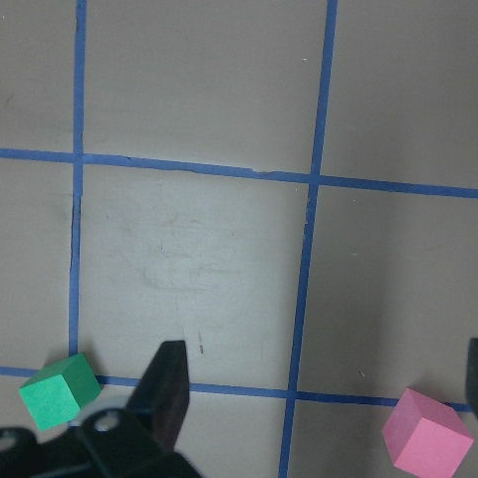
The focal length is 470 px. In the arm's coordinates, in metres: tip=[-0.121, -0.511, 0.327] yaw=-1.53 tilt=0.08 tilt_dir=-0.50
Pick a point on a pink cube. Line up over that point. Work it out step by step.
Pink cube: pixel (427, 438)
Where the gripper would land: (299, 230)
Gap right in the image: about 0.123 m
Gap up in the image: about -0.205 m
Image right, in the arm's axes = (cos(yaw), sin(yaw)) = (cos(-1.53), sin(-1.53)) = (0.041, -0.999)
Image up, in the arm's axes = (-sin(yaw), cos(yaw)) = (0.999, 0.041)
Move = gap right * image right + gap up * image up = 0.123 * (0.041, -0.999) + (-0.205) * (0.999, 0.041) = (-0.200, -0.131) m
New position = tip + move = (-0.121, -0.511) + (-0.200, -0.131) = (-0.321, -0.642) m
Distance to move = sqrt((-0.200)^2 + (-0.131)^2) = 0.239 m
Lined up before moving (within 0.02 m)? 0.239 >= 0.02, so no
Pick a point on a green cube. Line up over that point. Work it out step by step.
Green cube: pixel (64, 385)
Where the gripper would land: (299, 230)
Gap right in the image: about -0.231 m
Gap up in the image: about -0.142 m
Image right, in the arm's axes = (cos(yaw), sin(yaw)) = (cos(-1.53), sin(-1.53)) = (0.041, -0.999)
Image up, in the arm's axes = (-sin(yaw), cos(yaw)) = (0.999, 0.041)
Move = gap right * image right + gap up * image up = -0.231 * (0.041, -0.999) + (-0.142) * (0.999, 0.041) = (-0.151, 0.225) m
New position = tip + move = (-0.121, -0.511) + (-0.151, 0.225) = (-0.272, -0.286) m
Distance to move = sqrt((-0.151)^2 + 0.225^2) = 0.271 m
Lined up before moving (within 0.02 m)? 0.271 >= 0.02, so no
